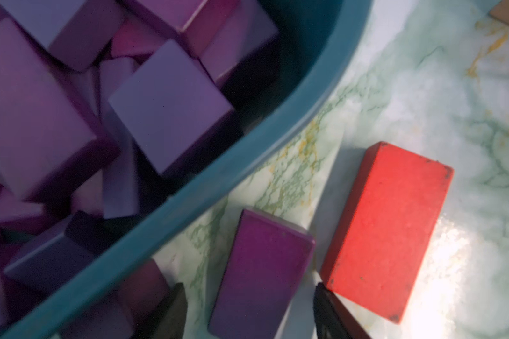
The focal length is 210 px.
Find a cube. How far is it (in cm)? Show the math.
Location: (378, 246)
Edge pixels: (357, 303), (413, 153)
Apparent size = √((413 − 357)² + (303 − 153)²) = 160 px
Real size ≈ 5.9 cm
Distance = focal length × real size / apparent size = 210 × 5.9 / 160 = 7.7 cm
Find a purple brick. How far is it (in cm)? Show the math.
Location: (270, 258)
Edge pixels: (226, 269), (291, 298)
Apparent size = √((291 − 226)² + (298 − 269)²) = 71 px
Real size ≈ 2.9 cm
Distance = focal length × real size / apparent size = 210 × 2.9 / 71 = 8.6 cm
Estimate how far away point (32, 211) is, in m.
0.09
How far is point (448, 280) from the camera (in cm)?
9.2
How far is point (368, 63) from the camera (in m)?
0.10
